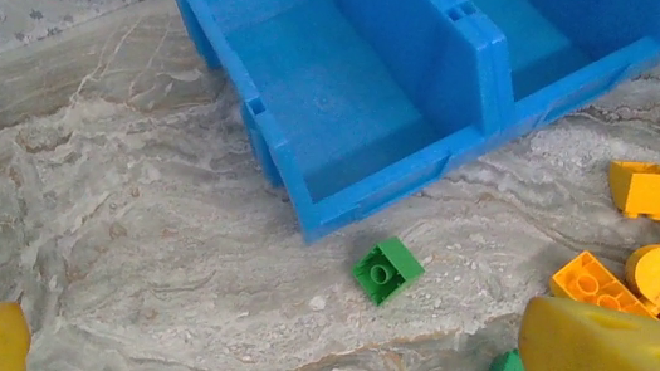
Is the gripper located left or right of the green lego at (387, 268) in the camera view? Answer: Left.
Without moving the gripper, would the blue bin at (418, 9) need to be moved left to get in line with it? (yes/no) Answer: Yes.
relative to the green lego at (387, 268), is the blue bin at (418, 9) down or up in the photo Answer: Up.
So if the arm pushes the gripper 0.55 meters forward, do the fingertips end up past the blue bin at (418, 9) or not? (yes/no) Answer: Yes.
